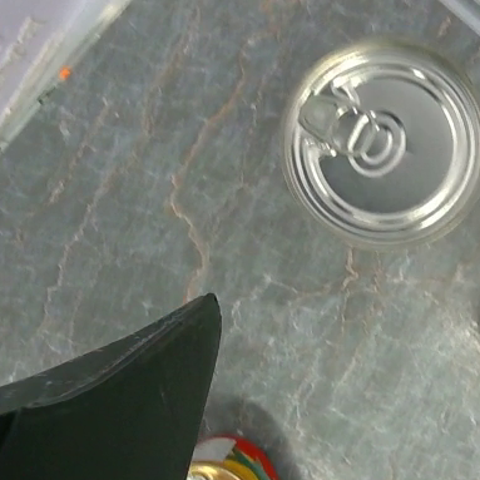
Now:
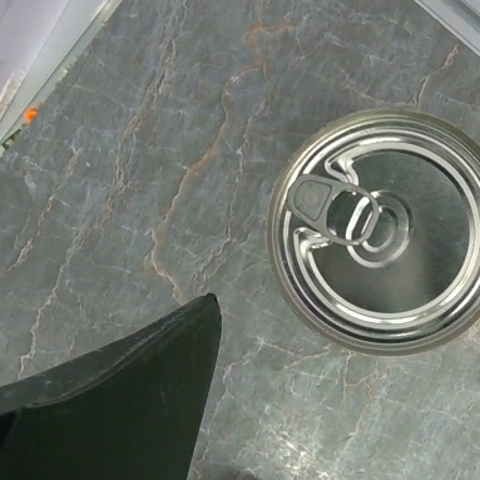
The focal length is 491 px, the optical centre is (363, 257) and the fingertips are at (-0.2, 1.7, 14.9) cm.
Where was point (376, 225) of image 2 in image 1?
[374, 140]
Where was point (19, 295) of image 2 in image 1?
[49, 231]
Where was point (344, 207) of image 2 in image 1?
[347, 124]
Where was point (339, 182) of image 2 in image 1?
[343, 101]
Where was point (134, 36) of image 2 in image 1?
[163, 3]
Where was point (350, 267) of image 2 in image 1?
[350, 174]
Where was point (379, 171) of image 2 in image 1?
[378, 95]
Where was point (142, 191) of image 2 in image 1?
[165, 140]
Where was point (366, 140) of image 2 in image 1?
[368, 69]
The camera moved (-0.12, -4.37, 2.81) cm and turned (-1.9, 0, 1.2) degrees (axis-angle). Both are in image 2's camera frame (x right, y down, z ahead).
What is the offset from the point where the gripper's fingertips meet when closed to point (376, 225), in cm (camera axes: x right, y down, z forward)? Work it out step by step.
Same point in image 1: (374, 140)
Lens distortion: small
Without the rotation = (374, 140) rotated by (1.9, 0, -1.2) degrees = (371, 122)
Shift in y = 122 − 225 = -103 px
Pixels from centre = 122 − 257 = -135 px
Depth = (focal length × move down − pixels from centre × move ahead) ÷ shift = (491 × (-4.37) − (-135) × 2.81) ÷ (-103) = (-2145.67 − (-379.35)) ÷ (-103) = -1766.32 ÷ (-103) = 17.1 cm
Right of the camera = (x − centre x) × depth ÷ focal length = (376 − 363) × 17.1 ÷ 491 = 0.5 cm
Down from the camera = (y − centre y) × depth ÷ focal length = (225 − 257) × 17.1 ÷ 491 = -1.1 cm
Offset = (right, down, depth) − fingertips = (0.5, -1.1, 17.1) − (-0.2, 1.7, 14.9) = (0.7, -2.8, 2.2) cm
Is that point where the fingertips would close? no
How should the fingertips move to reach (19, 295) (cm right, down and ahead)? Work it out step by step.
Same point in image 1: (49, 231)
Lens distortion: small
Without the rotation = (49, 231) rotated by (1.9, 0, -1.2) degrees = (48, 221)
Shift in y = 221 − 295 = -74 px
Pixels from centre = 221 − 257 = -36 px
Depth = (focal length × move down − pixels from centre × move ahead) ÷ shift = (491 × (-4.37) − (-36) × 2.81) ÷ (-74) = (-2145.67 − (-101.16)) ÷ (-74) = -2044.51 ÷ (-74) = 27.6 cm
Right of the camera ≈ -19.6 cm
Down from the camera ≈ 2.2 cm
Offset = (right, down, depth) − fingertips = (-19.6, 2.2, 27.6) − (-0.2, 1.7, 14.9) = (-19.4, 0.5, 12.7) cm
Is that point where the fingertips would close? no
